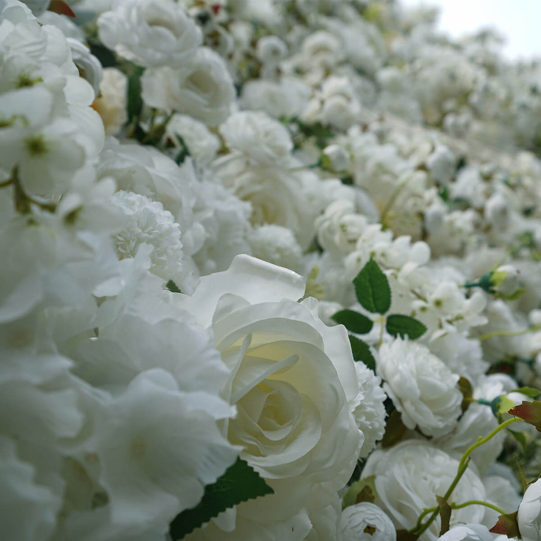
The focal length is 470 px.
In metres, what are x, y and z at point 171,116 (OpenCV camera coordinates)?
(-0.11, -0.18, 0.53)

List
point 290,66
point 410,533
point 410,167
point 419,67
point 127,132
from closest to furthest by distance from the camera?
point 410,533 < point 127,132 < point 410,167 < point 290,66 < point 419,67

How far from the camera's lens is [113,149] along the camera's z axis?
38 cm

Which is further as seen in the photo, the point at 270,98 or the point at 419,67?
the point at 419,67

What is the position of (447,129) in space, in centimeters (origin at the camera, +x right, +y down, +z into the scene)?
(47, -37, 123)

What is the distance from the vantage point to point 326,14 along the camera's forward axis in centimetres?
134

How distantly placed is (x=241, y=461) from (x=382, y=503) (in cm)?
22

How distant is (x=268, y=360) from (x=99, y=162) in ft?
0.70

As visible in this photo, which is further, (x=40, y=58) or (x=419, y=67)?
(x=419, y=67)

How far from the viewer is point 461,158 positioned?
1.08 metres

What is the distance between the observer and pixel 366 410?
1.09ft

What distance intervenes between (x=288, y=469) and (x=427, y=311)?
30 centimetres

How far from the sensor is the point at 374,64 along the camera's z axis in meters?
1.37

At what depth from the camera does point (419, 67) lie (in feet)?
4.67

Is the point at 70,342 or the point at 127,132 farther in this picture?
the point at 127,132

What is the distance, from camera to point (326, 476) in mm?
255

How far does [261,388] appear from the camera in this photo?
0.26 metres

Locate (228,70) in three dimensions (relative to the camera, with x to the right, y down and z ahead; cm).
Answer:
(-8, -36, 85)

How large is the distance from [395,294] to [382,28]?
1.51m

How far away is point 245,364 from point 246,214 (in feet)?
0.92

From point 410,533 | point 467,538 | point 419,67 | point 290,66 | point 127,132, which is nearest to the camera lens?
point 467,538

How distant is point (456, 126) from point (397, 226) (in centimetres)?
61

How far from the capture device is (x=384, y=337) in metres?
0.46
